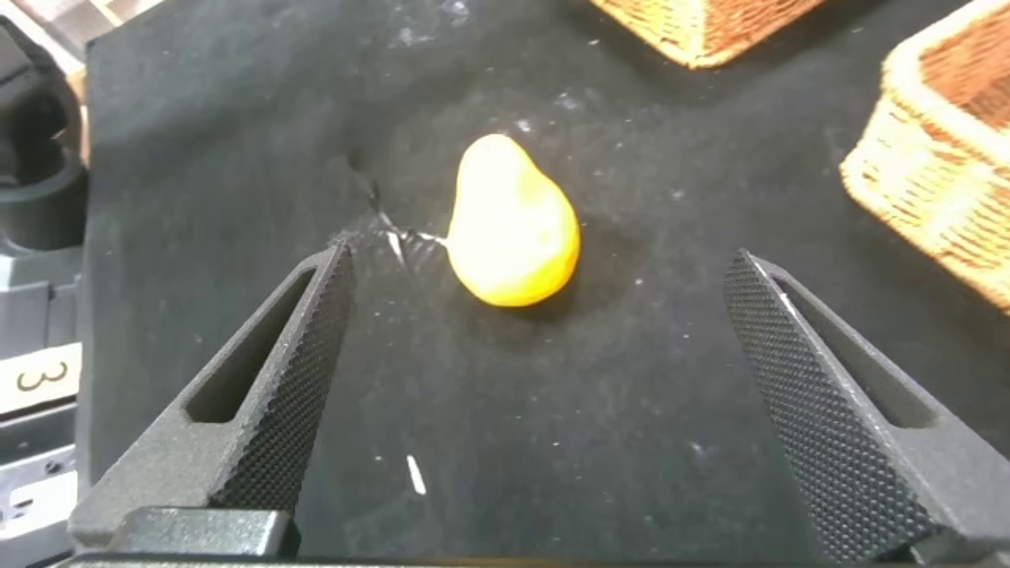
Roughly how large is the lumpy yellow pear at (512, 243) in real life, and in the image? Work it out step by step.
Physical size: about 7.4 cm
Opposite edges: (502, 305), (528, 157)
Size in pixels = sqrt((528 - 502)^2 + (305 - 157)^2) = 150 px
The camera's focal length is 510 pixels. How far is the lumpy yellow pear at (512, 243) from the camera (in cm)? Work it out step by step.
Distance = focal length * physical size / size in pixels = 510 * 7.4 / 150 = 25.2 cm
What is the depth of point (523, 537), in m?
0.229
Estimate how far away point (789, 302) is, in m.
0.101
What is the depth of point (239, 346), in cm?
8.9
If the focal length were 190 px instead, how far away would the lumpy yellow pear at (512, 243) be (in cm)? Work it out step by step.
Distance = focal length * physical size / size in pixels = 190 * 7.4 / 150 = 9.4 cm
